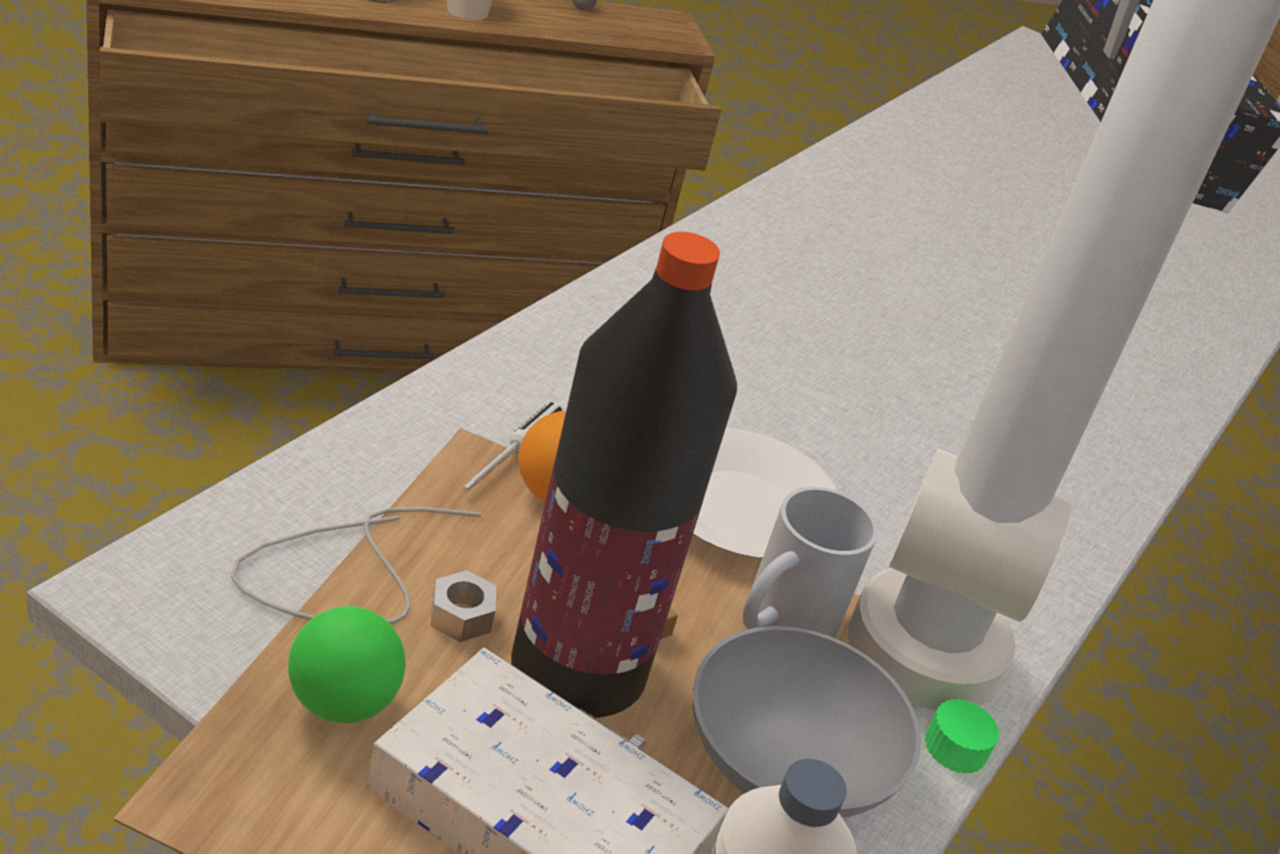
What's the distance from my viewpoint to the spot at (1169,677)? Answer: 229.3 cm
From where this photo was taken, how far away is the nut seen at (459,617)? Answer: 91.5 cm
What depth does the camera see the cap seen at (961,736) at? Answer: 92.5 cm
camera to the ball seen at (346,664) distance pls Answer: 81.7 cm
